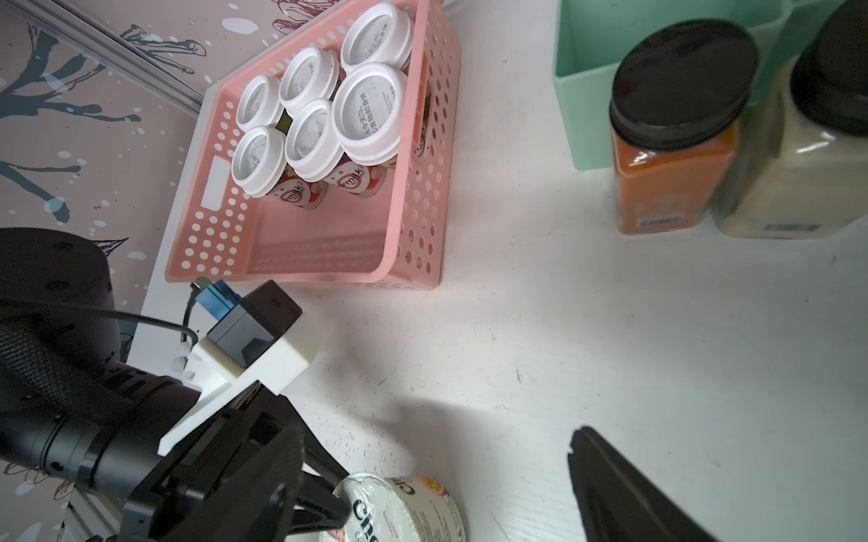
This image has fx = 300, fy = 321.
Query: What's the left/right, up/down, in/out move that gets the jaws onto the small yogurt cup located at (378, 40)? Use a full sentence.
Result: The three-part move needed to put the fingertips on the small yogurt cup located at (378, 40) is 2.0 inches to the left, 5.3 inches up and 9.8 inches forward.
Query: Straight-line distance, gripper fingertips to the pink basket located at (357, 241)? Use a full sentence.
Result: The pink basket located at (357, 241) sits 10.0 inches from the gripper's fingertips.
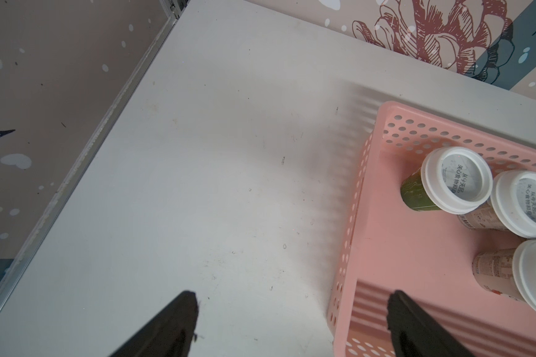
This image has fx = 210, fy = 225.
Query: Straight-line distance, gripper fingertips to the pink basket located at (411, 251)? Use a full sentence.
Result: The pink basket located at (411, 251) sits 9.6 inches from the gripper's fingertips.
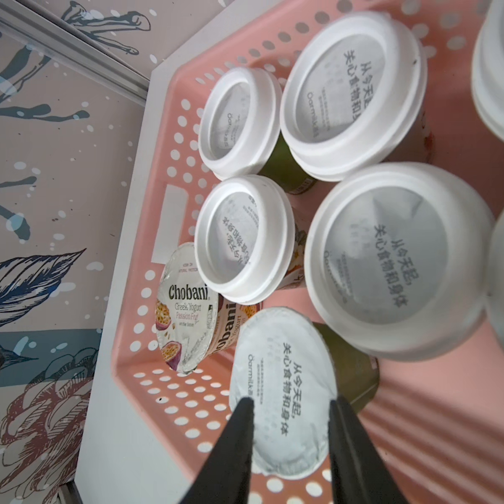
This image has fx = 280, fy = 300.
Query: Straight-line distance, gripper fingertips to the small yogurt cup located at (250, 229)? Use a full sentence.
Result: The small yogurt cup located at (250, 229) sits 3.6 inches from the gripper's fingertips.
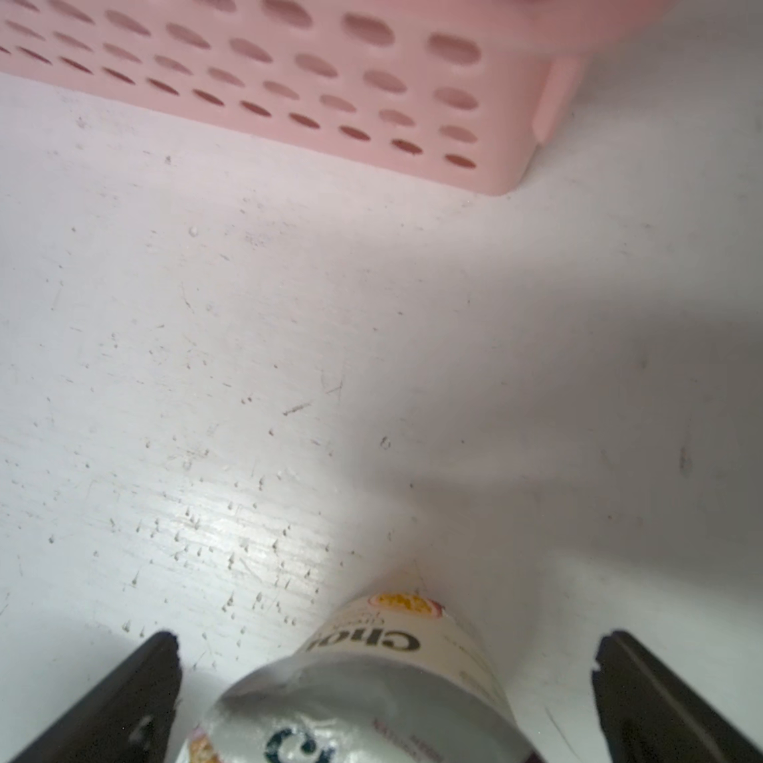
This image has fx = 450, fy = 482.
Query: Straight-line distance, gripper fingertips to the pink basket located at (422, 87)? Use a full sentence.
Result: The pink basket located at (422, 87) sits 4.2 inches from the gripper's fingertips.
